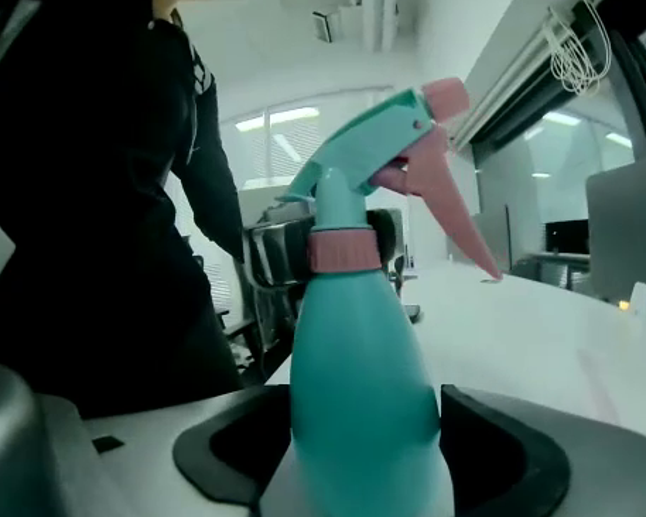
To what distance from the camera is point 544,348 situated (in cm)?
15.5

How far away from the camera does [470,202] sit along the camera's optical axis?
4.905ft

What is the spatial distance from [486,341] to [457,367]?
81 millimetres

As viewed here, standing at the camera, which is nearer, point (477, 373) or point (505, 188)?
point (477, 373)

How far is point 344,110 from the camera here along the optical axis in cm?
176.6

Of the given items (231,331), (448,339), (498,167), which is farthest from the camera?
(498,167)

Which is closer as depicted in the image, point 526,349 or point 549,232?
point 526,349

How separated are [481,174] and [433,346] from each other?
185.3 centimetres

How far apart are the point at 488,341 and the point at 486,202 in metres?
1.716

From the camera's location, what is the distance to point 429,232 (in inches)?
62.59

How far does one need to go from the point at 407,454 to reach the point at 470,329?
0.286m

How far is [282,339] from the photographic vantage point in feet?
3.818

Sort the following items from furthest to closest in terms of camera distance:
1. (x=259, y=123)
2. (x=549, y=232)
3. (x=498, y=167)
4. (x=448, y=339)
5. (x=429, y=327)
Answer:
1. (x=259, y=123)
2. (x=498, y=167)
3. (x=549, y=232)
4. (x=429, y=327)
5. (x=448, y=339)

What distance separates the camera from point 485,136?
129.9cm

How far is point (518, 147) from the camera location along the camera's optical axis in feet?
3.432

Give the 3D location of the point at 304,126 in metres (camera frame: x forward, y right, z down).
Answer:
(1.894, -0.201, -1.230)

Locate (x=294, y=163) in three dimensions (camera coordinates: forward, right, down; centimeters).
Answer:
(193.9, -27.3, -87.4)

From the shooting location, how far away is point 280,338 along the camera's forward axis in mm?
1166

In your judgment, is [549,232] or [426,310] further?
[549,232]

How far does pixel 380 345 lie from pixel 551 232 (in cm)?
184.5

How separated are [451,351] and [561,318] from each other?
0.717ft

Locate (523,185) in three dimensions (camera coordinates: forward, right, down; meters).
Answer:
(1.057, 1.329, -0.552)

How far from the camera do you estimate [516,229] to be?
1219mm
